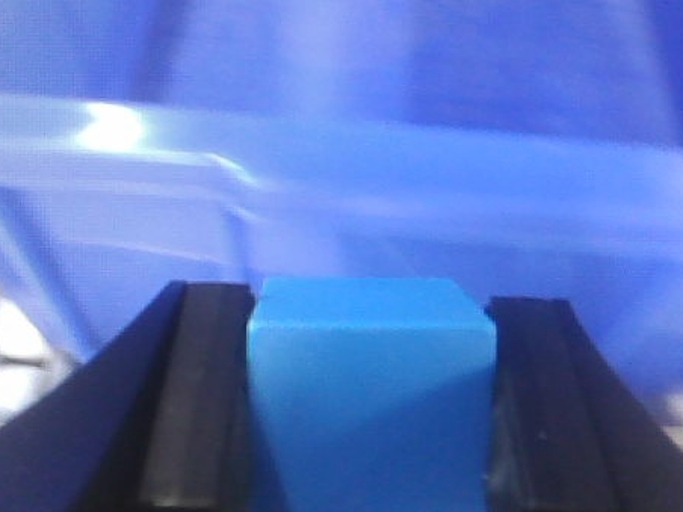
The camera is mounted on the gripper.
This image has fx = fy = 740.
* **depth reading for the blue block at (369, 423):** 10.4 centimetres.
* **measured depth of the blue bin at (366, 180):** 17.7 centimetres.
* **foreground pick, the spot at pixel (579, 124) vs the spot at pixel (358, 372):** The spot at pixel (358, 372).
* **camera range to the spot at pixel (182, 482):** 8.2 centimetres.
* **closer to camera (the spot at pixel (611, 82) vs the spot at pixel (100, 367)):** The spot at pixel (100, 367).
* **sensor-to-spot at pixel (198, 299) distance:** 11.3 centimetres.
